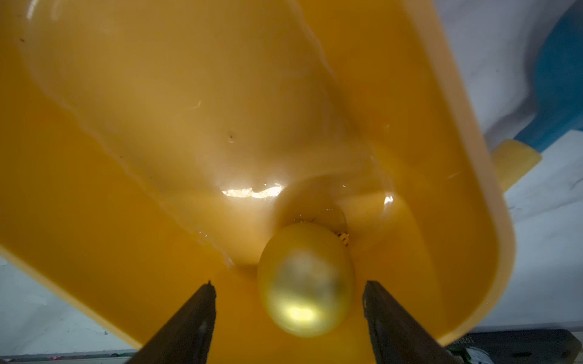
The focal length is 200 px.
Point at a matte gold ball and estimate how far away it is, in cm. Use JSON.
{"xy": [304, 271], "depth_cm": 10.9}
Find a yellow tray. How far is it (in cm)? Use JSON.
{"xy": [201, 122], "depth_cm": 12.1}
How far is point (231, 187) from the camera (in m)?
0.137
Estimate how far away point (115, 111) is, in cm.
11.9
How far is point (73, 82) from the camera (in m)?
0.113
